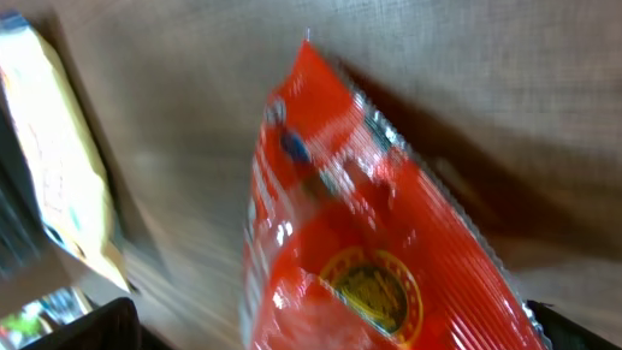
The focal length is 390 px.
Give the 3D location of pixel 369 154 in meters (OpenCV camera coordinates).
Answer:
(0.016, -0.006, 0.106)

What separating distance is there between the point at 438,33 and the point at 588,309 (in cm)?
8.5

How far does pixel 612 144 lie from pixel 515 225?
0.033 meters

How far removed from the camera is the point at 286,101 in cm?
12.3

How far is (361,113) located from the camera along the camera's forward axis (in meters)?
0.108

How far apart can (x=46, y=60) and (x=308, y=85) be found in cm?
23.6

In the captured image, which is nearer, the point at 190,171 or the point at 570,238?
the point at 570,238

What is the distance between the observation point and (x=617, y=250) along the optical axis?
9.1 centimetres

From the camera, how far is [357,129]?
0.108 metres

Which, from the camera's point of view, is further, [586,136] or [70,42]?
[70,42]

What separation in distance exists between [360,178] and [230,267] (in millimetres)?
168

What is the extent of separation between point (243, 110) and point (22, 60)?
0.210 m

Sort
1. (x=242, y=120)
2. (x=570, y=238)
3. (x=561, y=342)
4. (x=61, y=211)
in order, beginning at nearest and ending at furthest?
(x=561, y=342), (x=570, y=238), (x=242, y=120), (x=61, y=211)

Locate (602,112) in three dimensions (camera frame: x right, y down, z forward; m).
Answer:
(0.063, -0.014, 0.081)

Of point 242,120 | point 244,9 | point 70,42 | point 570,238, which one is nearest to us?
point 570,238

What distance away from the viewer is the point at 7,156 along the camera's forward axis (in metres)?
0.533

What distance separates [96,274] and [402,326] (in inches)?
24.50

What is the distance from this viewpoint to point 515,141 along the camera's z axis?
96 millimetres

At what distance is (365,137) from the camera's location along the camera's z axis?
0.351ft

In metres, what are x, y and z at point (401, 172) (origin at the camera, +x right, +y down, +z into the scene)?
(0.023, -0.001, 0.100)

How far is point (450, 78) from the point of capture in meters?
0.101

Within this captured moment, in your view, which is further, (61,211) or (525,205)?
(61,211)

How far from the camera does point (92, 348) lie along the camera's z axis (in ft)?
0.256
